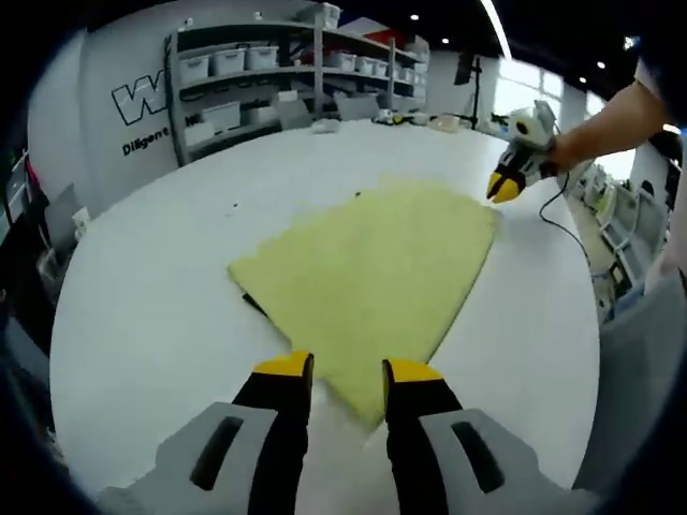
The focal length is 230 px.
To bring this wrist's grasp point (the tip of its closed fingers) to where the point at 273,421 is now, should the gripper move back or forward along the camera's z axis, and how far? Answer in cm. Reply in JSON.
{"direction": "back", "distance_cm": 6.9}

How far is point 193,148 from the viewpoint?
1.40 m

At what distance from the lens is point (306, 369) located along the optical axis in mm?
91

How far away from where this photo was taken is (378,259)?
252 millimetres

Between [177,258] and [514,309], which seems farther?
[177,258]

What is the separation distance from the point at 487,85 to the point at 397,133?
17.151 ft

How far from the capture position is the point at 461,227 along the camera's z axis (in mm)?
305

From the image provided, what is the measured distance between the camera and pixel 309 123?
1992 mm

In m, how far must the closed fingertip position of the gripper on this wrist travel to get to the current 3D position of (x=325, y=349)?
0.05

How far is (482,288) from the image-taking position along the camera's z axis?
0.715 ft

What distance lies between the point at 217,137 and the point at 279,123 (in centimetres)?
66.4

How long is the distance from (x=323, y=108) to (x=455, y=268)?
2.71 meters

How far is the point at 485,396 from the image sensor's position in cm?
13.1

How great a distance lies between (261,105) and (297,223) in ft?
9.01

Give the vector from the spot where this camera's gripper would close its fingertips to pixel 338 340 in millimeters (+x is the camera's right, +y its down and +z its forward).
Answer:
(-5, 17, 51)

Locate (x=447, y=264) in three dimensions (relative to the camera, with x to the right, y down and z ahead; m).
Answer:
(0.115, 0.009, 0.247)

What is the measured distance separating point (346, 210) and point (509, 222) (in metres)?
0.29

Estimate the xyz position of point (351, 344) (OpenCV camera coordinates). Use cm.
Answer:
(0.3, 7.0, 17.2)

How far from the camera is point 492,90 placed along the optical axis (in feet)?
11.22

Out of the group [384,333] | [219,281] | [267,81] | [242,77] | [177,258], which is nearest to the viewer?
[384,333]

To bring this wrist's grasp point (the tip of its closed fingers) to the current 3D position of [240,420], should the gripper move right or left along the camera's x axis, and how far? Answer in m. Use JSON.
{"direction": "left", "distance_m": 0.031}

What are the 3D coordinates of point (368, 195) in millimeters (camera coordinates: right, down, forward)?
(35, -102, 372)

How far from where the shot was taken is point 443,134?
39.47 inches

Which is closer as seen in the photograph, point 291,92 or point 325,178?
point 325,178

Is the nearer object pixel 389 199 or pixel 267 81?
pixel 389 199

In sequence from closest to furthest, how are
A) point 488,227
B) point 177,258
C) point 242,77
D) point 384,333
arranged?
1. point 384,333
2. point 177,258
3. point 488,227
4. point 242,77

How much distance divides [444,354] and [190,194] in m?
0.57
